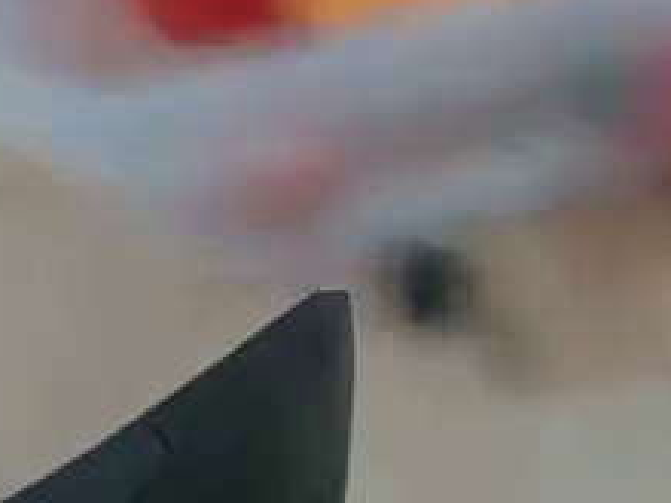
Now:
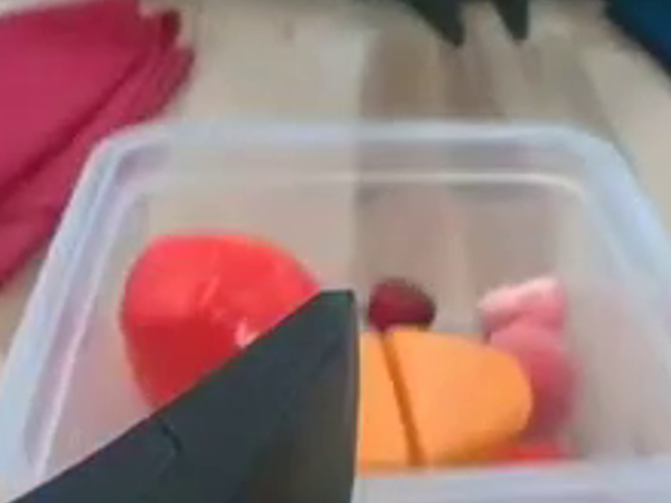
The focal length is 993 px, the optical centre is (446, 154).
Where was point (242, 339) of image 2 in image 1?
out of view
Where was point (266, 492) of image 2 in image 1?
on the gripper
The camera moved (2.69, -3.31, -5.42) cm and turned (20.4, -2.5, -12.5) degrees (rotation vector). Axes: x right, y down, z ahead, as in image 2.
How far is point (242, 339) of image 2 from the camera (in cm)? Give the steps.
In image 1: out of view, so can't triangulate
Depth ≈ 27.1 cm
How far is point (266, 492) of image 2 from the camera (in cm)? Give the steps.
In image 1: it moves with the camera, so can't triangulate
Depth ≈ 6.8 cm
